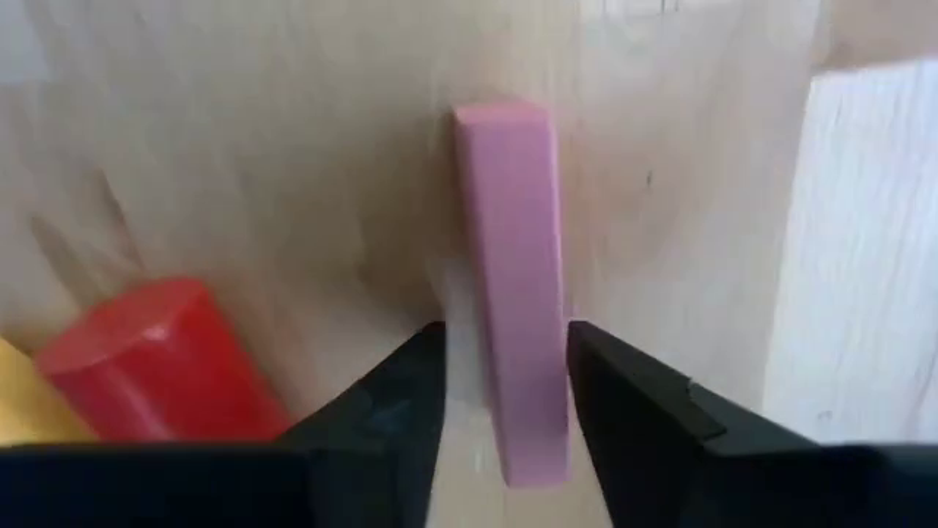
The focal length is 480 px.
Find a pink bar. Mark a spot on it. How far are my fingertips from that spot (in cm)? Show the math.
Where the fingertips would meet: at (513, 343), depth ≈ 10.9 cm
Pink bar: at (506, 250), depth ≈ 8.1 cm
Forward = object depth - fingertip depth = 8.1 - 10.9 = -2.8 cm
Right of the fingertips ≈ -0.4 cm
Down from the fingertips ≈ -2.0 cm
Total distance = sqrt(forward^2 + right^2 + down^2) = sqrt((-2.8)^2 + (-0.4)^2 + (-2.0)^2) = 3.5 cm
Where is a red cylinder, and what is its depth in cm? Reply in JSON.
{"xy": [148, 360], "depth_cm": 8.0}
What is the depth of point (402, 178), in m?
0.09
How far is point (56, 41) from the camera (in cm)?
8.1
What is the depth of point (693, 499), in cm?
6.4
